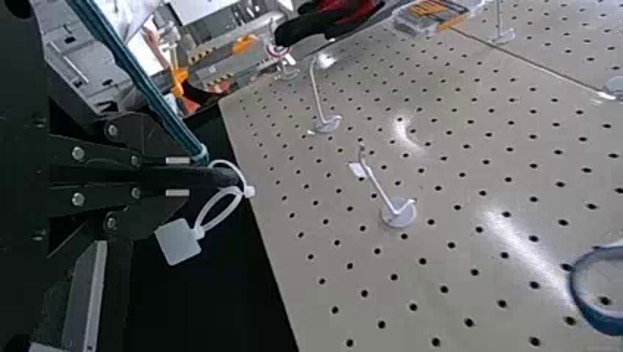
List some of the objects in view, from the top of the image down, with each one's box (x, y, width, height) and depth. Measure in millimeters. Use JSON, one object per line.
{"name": "white pegboard hook", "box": [491, 0, 25, 45], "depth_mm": 456}
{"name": "white pegboard hook", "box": [309, 56, 33, 77], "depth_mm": 438}
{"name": "white pegboard hook", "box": [357, 144, 59, 83], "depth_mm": 310}

